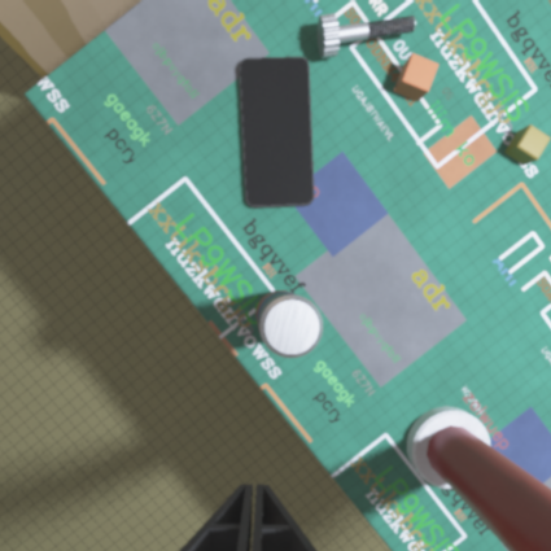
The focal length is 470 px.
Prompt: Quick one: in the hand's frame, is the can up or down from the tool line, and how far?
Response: 0.7 in up.

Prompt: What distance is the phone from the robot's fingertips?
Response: 17.7 in.

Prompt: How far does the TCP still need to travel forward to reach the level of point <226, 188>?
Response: 15.8 in.

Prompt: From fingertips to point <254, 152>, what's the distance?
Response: 17.3 in.

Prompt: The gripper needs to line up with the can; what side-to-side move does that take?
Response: 0.8 in right.

